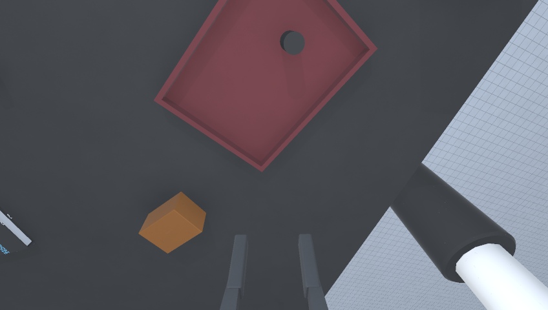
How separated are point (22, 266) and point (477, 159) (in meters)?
1.622

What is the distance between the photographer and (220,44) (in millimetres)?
174

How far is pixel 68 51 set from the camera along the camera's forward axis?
170mm

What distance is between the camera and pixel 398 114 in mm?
216

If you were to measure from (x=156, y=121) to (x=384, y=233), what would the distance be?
1520 millimetres

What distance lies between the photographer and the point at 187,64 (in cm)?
17.8

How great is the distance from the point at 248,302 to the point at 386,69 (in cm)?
31.9

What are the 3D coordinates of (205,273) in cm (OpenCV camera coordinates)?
(-8.1, 14.0, 29.1)

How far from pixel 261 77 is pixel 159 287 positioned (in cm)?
27.3

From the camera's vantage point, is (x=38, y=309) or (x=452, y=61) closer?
(x=452, y=61)

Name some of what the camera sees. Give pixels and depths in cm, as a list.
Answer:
- tray [259, 77]: 18.7 cm
- block [173, 223]: 21.6 cm
- cap [292, 42]: 15.8 cm

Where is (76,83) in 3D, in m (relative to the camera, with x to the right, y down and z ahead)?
(-0.144, -0.052, 0.180)

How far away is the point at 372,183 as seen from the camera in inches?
9.83

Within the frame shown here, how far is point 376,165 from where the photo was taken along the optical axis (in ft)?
0.785

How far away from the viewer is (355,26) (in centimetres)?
16.8

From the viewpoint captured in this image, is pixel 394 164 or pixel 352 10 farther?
pixel 394 164

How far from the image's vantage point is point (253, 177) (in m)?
0.233

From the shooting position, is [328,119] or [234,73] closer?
[234,73]
